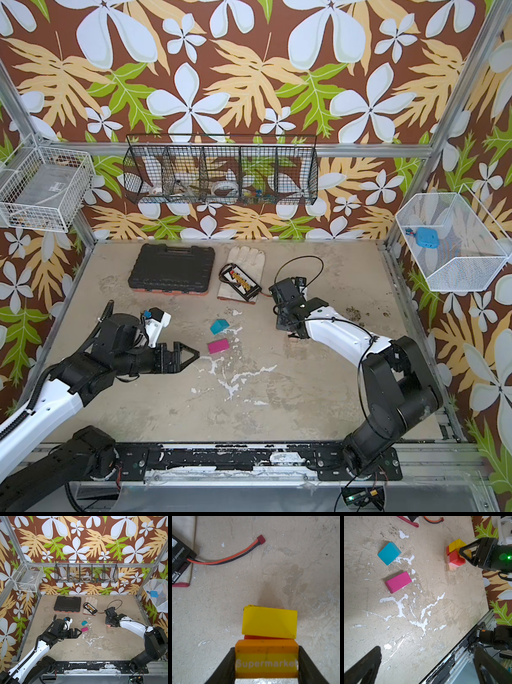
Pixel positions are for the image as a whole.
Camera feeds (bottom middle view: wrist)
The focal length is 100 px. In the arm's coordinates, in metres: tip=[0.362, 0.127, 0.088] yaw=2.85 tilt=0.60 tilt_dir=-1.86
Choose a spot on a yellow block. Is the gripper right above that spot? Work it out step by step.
Yellow block: at (269, 623)
Going straight down, the gripper lands at: (263, 653)
Offset right in the picture ~ 0.007 m
Offset up in the picture ~ 0.027 m
Picture right, in the arm's axes = (cos(yaw), sin(yaw)) = (cos(2.85), sin(2.85)) = (-0.958, 0.287)
Picture up, in the arm's axes = (-sin(yaw), cos(yaw)) = (-0.287, -0.958)
Move = offset right * picture right + offset up * picture up = 0.007 * (-0.958, 0.287) + 0.027 * (-0.287, -0.958) = (-0.014, -0.024) m
New position = tip + move = (0.362, 0.127) + (-0.014, -0.024) = (0.348, 0.103) m
Length of the move = sqrt((-0.014)**2 + (-0.024)**2) = 0.028 m
Lined up (within 0.02 m)? 0.028 >= 0.02, so no
